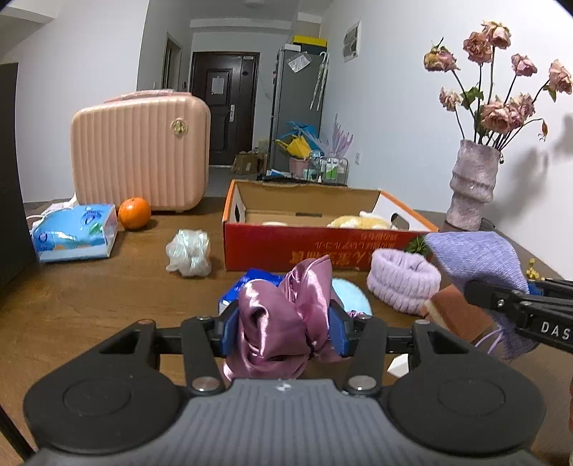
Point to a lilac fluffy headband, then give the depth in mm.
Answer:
(403, 281), 287 mm

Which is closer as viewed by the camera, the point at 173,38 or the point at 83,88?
the point at 83,88

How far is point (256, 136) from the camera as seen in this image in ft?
14.827

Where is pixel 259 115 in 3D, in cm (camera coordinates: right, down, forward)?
(-44.8, -218.2, 435.8)

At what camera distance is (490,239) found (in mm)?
174

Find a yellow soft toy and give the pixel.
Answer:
(358, 222)

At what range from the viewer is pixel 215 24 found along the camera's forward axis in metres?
3.238

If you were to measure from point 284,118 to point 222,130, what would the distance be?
1987 mm

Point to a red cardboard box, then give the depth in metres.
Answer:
[322, 247], 0.352 metres

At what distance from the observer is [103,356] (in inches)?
2.37

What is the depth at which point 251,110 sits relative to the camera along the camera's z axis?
14.090 ft

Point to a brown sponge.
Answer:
(458, 312)

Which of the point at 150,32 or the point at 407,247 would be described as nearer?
the point at 407,247

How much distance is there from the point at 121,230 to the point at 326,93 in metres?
2.809

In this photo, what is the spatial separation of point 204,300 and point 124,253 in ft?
0.583

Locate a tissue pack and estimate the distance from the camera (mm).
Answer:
(75, 233), 306 mm

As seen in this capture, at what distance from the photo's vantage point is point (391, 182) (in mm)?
1445

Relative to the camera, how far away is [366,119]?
67.91 inches

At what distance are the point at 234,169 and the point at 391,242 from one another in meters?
4.125

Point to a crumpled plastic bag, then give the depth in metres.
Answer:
(188, 253), 0.318 metres

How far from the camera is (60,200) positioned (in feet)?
1.828

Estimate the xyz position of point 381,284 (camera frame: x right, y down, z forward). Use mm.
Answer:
(119, 55, 313)
